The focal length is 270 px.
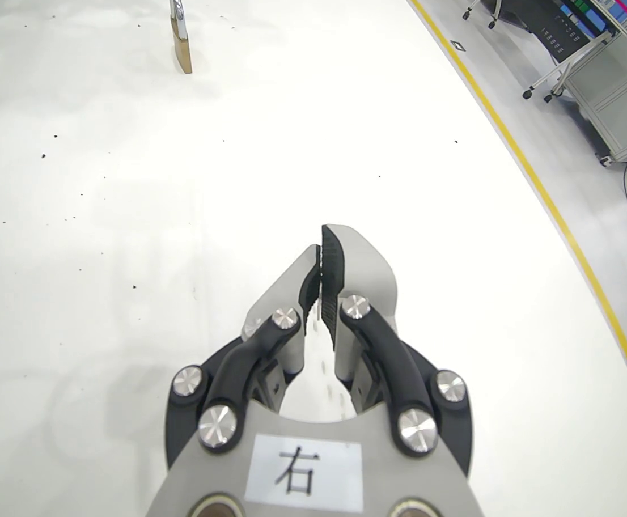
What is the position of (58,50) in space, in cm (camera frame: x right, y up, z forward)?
(-26.2, 21.2, 23.3)

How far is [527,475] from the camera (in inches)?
8.60

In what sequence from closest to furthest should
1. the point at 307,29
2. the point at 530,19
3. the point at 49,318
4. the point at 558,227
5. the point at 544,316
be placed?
the point at 49,318, the point at 544,316, the point at 307,29, the point at 558,227, the point at 530,19

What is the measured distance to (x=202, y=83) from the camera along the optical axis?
0.866ft

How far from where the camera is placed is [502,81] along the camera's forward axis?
2118 mm

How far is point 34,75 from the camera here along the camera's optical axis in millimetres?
219

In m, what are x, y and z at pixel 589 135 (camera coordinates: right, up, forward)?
(2.569, 1.130, 2.282)

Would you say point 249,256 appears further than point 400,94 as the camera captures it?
No

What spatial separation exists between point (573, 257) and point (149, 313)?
2.208m

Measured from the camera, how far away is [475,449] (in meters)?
0.214

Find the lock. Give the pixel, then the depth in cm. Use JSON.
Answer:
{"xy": [179, 42], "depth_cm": 23.4}

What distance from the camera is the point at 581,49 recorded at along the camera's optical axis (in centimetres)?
181.7

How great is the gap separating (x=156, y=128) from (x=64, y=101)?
0.091 meters

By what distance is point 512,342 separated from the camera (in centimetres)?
25.8

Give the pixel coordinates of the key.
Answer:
(317, 309)

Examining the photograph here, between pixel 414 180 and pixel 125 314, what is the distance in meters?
0.296

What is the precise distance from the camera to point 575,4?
179.7 centimetres

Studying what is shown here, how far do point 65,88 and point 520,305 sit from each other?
0.498 m

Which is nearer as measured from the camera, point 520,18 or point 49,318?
point 49,318
